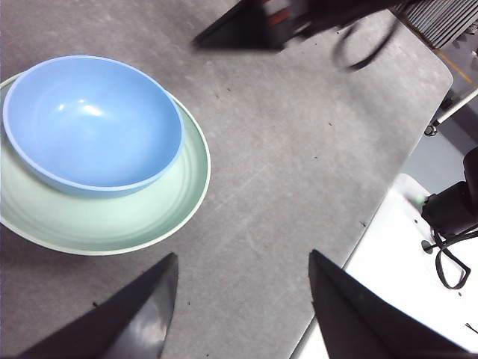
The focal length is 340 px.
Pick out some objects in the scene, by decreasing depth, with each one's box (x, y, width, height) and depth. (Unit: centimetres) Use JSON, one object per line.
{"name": "blue bowl", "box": [3, 55, 181, 142], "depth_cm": 30.8}
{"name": "light green plate", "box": [0, 99, 211, 156], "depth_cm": 27.3}

